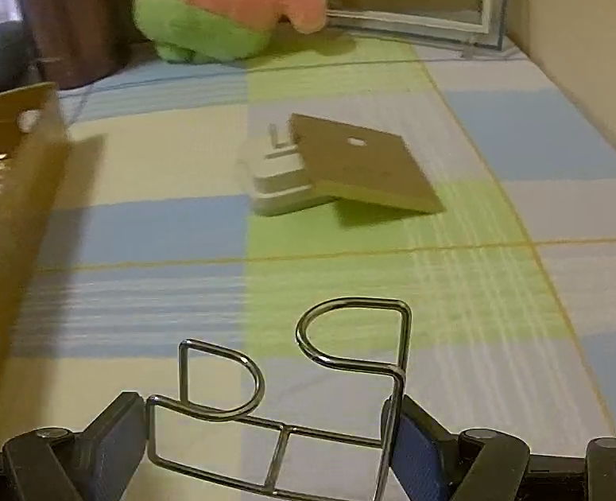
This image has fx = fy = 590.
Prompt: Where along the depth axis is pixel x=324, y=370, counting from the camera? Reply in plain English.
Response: Measured from the camera, pixel x=324, y=370 is 289 millimeters away.

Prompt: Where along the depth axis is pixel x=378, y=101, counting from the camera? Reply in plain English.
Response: Measured from the camera, pixel x=378, y=101 is 509 millimeters away.

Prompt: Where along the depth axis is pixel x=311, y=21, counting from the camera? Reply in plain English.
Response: Measured from the camera, pixel x=311, y=21 is 564 millimeters away.

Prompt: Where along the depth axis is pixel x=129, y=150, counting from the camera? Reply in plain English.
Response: Measured from the camera, pixel x=129, y=150 is 475 millimeters away.

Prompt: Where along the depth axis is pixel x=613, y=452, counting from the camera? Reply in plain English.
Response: Measured from the camera, pixel x=613, y=452 is 82 millimeters away.

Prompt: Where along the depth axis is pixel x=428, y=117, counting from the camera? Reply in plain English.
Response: Measured from the camera, pixel x=428, y=117 is 482 millimeters away.

